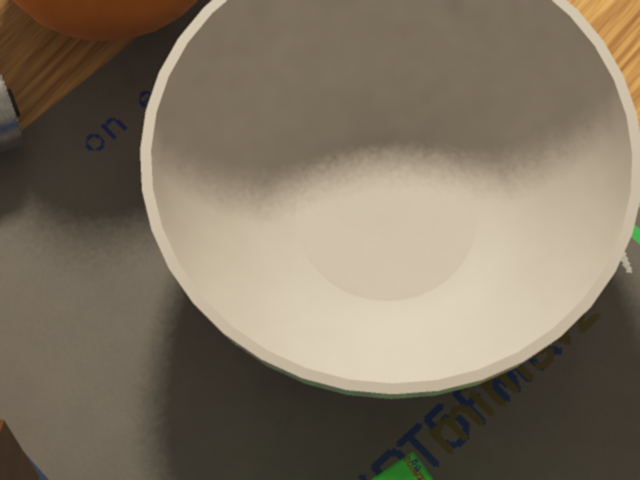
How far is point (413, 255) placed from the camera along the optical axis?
54.8 centimetres

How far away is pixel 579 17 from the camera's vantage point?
0.52 metres

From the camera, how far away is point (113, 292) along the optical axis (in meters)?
0.55

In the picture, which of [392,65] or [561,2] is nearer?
[561,2]

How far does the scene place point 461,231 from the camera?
1.808 ft

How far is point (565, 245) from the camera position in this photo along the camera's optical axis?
532 millimetres

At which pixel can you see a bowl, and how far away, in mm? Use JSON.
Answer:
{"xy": [391, 183], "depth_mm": 557}

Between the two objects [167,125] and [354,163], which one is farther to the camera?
[354,163]

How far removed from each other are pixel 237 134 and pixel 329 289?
0.179 ft

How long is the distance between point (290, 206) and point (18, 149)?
8.7cm

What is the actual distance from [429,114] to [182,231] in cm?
9.2

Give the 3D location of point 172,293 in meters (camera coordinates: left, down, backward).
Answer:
(0.044, 0.016, -0.549)

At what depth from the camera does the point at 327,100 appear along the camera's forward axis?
0.56 m

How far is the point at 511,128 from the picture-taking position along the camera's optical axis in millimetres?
555

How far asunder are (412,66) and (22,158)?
124 mm

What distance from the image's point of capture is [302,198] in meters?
0.56

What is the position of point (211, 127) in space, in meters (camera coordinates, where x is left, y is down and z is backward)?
(0.032, -0.034, -0.543)
